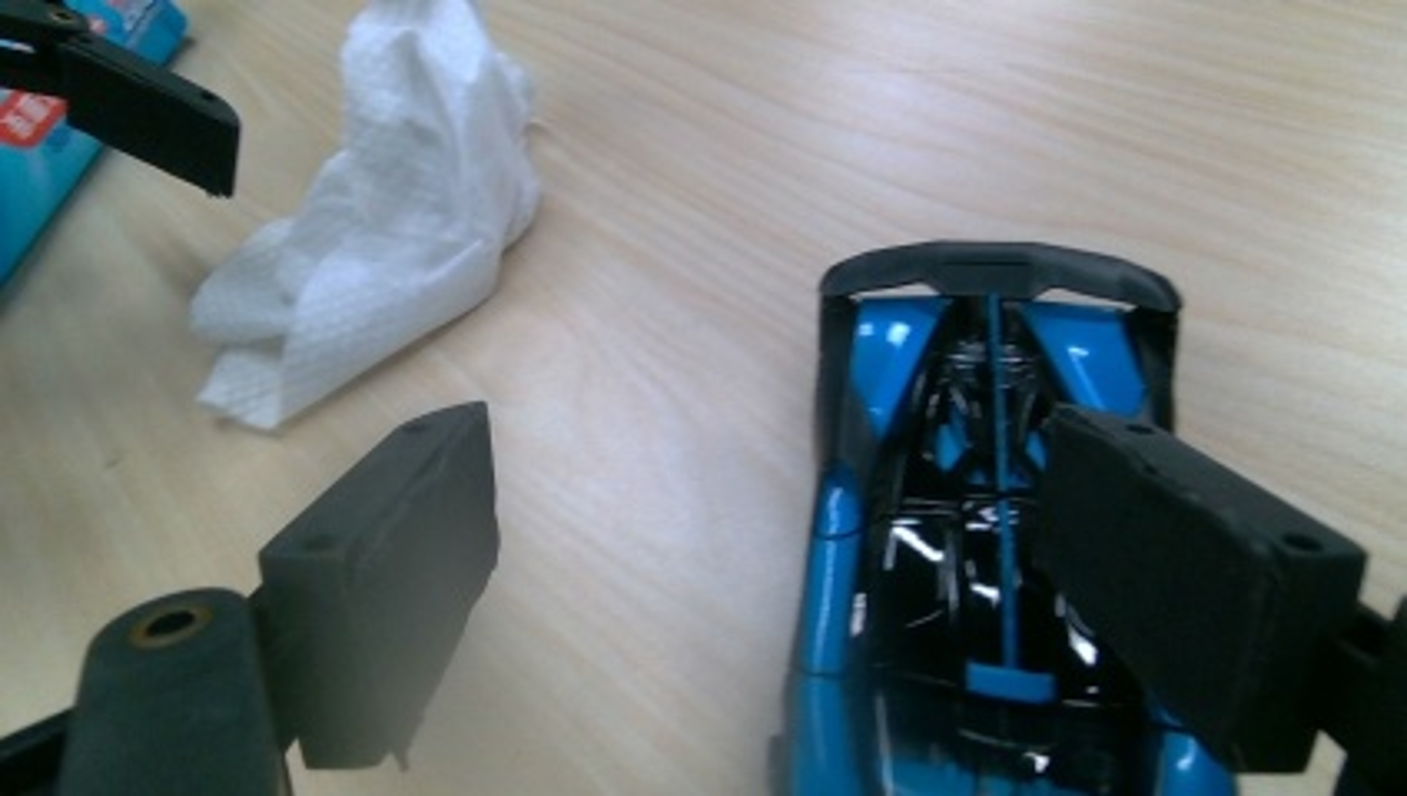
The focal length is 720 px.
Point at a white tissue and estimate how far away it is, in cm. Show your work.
Pixel: (370, 270)
Opposite edges: (312, 187), (490, 290)
Apparent size = √((490 - 312)² + (290 - 187)²) = 206 px
Physical size ≈ 5.3 cm
Distance = focal length · physical size / apparent size = 720 · 5.3 / 206 = 18.5 cm
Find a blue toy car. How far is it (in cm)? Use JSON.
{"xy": [960, 691], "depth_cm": 11.0}
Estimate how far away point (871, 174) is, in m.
0.215
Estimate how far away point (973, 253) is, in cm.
14.7
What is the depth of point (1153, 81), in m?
0.219
